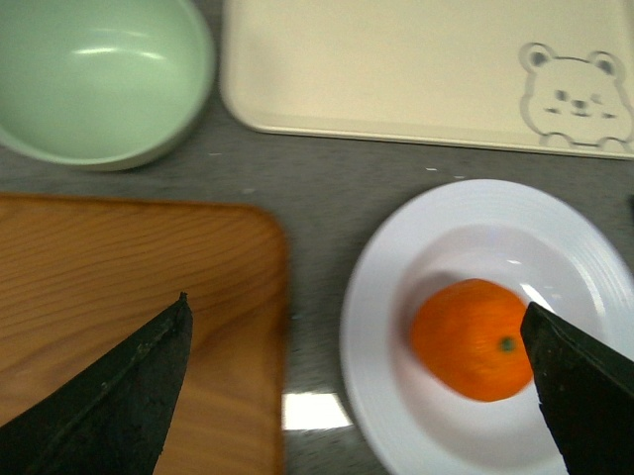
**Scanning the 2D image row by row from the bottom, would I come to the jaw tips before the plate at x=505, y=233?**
yes

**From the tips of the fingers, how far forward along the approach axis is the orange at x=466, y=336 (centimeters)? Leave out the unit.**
8.0

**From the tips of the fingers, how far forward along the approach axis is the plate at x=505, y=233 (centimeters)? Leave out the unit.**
16.8

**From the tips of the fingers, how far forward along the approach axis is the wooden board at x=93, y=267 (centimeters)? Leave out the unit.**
12.4

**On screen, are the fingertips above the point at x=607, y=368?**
yes

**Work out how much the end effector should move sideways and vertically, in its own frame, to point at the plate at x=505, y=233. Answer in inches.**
right 4.9, down 2.6

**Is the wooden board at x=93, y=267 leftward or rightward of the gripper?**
left

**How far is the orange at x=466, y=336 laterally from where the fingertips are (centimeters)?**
right 7.1

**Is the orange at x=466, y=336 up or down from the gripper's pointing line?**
down

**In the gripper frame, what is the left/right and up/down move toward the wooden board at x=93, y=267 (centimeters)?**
left 14.8, down 6.8

